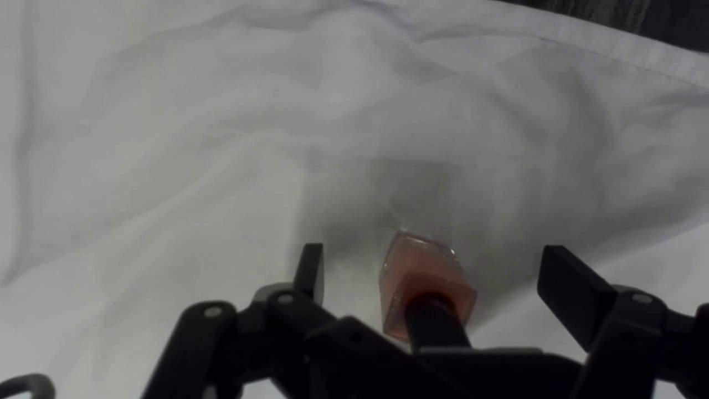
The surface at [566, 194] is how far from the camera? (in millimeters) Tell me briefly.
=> The camera sees the surface at [566, 194] at a depth of 175 mm.
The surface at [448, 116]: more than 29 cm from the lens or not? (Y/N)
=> N.
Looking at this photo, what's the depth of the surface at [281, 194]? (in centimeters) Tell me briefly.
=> Seen from the camera, the surface at [281, 194] lies at a depth of 17.8 cm.
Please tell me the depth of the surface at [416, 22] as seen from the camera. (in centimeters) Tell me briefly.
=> In camera coordinates, the surface at [416, 22] has a depth of 16.2 cm.
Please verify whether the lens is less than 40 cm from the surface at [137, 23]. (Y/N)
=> Y.
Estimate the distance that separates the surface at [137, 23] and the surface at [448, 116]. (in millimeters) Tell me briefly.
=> The estimated distance from the surface at [448, 116] to the surface at [137, 23] is 131 mm.
